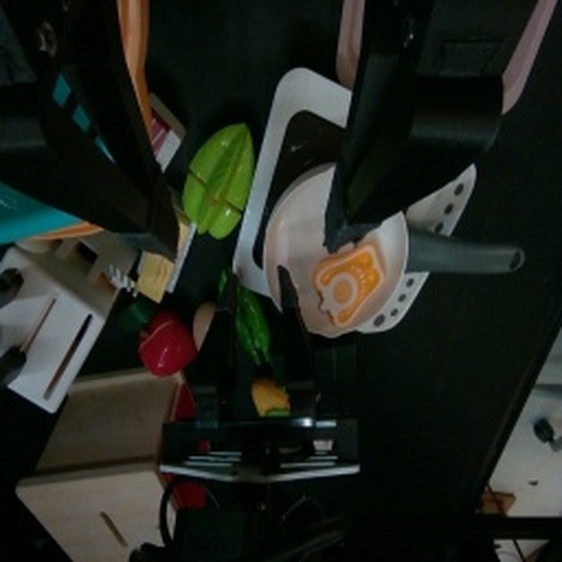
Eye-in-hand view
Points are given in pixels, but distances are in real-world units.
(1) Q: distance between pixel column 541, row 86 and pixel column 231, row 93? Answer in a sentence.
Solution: The distance from pixel column 541, row 86 to pixel column 231, row 93 is 24.4 cm.
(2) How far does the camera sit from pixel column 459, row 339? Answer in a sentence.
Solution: From where the picture was taken, pixel column 459, row 339 is about 39.4 cm away.
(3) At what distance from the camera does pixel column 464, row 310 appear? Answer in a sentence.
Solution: Pixel column 464, row 310 has a depth from the camera of 37.4 cm.
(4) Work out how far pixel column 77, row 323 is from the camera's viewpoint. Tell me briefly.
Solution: The depth at pixel column 77, row 323 is 26.2 cm.
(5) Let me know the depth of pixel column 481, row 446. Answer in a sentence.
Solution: The z-distance from the camera to pixel column 481, row 446 is 49.4 cm.
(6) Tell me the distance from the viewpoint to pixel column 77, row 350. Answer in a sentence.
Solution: The distance between the lens and pixel column 77, row 350 is 26.8 cm.
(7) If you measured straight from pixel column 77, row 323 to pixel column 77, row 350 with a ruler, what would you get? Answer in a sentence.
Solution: A string stretched from pixel column 77, row 323 to pixel column 77, row 350 would measure 1.7 cm.
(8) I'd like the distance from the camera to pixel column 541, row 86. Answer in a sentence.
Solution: Pixel column 541, row 86 lies at roughly 26.8 cm from the camera.
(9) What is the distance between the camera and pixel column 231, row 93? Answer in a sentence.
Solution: From where the picture was taken, pixel column 231, row 93 is about 27.3 cm away.
